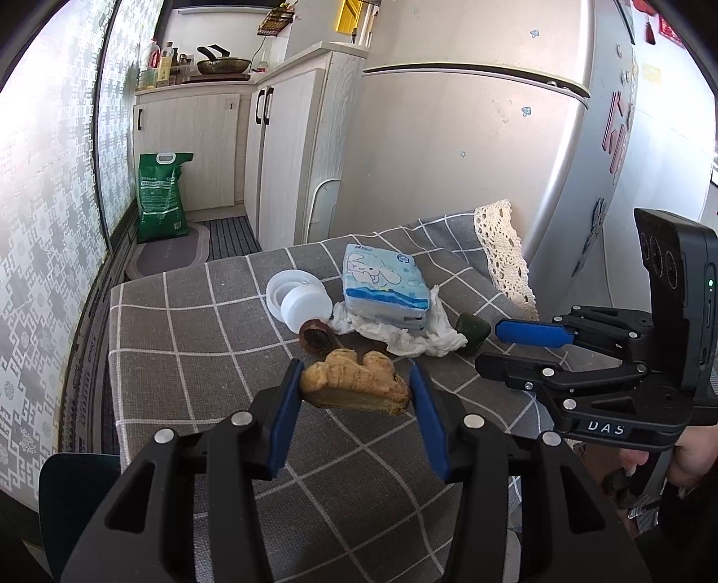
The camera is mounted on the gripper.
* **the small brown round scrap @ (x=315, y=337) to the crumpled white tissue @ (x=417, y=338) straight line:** 62 mm
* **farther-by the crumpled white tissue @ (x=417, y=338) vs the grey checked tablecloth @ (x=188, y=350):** 41 mm
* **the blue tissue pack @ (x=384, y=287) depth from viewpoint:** 173 mm
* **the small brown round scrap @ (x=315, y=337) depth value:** 156 mm
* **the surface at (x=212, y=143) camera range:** 1023 mm
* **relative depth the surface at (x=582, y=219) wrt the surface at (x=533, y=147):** 100 mm
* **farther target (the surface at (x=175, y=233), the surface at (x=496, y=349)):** The surface at (x=175, y=233)
